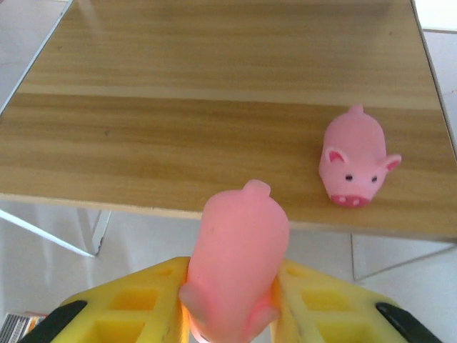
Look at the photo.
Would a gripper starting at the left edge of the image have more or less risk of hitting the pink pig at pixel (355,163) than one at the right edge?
less
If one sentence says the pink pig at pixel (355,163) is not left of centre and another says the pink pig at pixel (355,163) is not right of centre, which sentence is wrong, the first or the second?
the second
